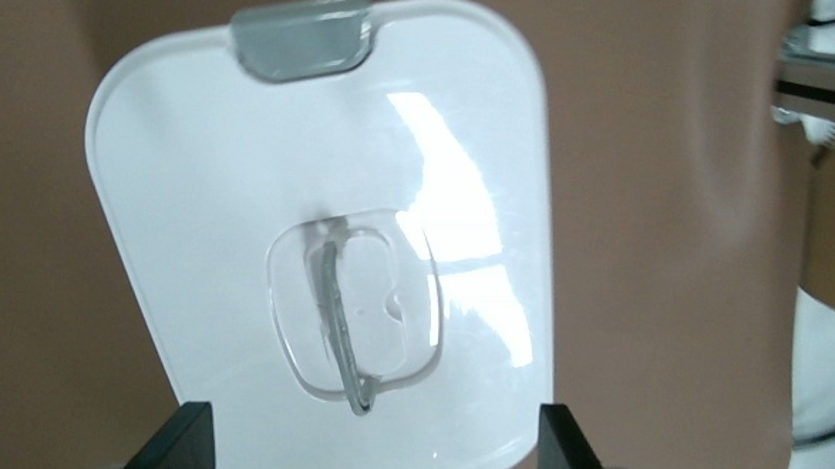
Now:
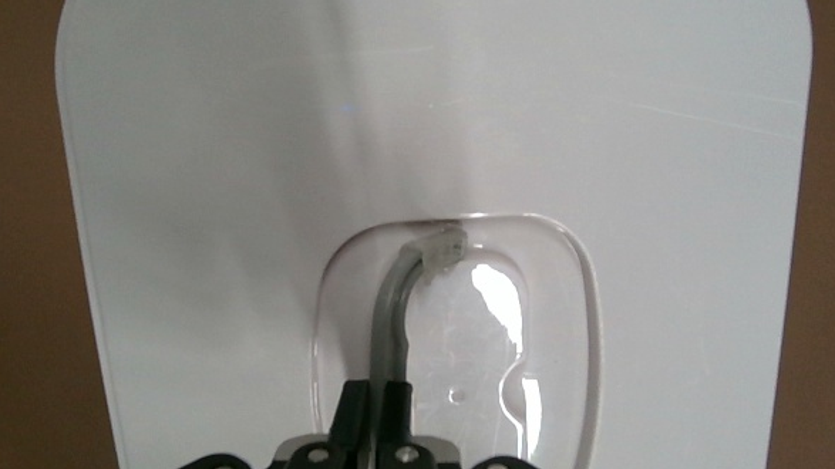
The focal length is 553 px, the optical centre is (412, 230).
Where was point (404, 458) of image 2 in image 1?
on the gripper
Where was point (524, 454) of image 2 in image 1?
[411, 362]
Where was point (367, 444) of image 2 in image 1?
on the gripper
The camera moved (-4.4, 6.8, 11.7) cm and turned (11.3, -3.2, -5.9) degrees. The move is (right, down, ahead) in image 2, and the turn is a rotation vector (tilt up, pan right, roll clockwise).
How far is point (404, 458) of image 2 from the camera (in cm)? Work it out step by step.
Same point in image 1: it moves with the camera, so can't triangulate
Estimated depth ≈ 11.7 cm
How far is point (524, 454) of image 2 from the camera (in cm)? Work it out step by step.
Same point in image 1: (411, 362)
Lens distortion: small
With the camera's turn undone = (411, 362) rotated by (-11.3, 3.2, 5.9) degrees = (423, 485)
Parallax in x = 423 - 524 = -101 px
Pixels from centre = 423 - 412 = 11 px
Depth = (focal length * move right - pixels from centre * move ahead) / parallax = (553 * (-4.4) - 11 * 11.7) / (-101) = (-2433.2 - 128.7) / (-101) = -2561.9 / (-101) = 25.4 cm
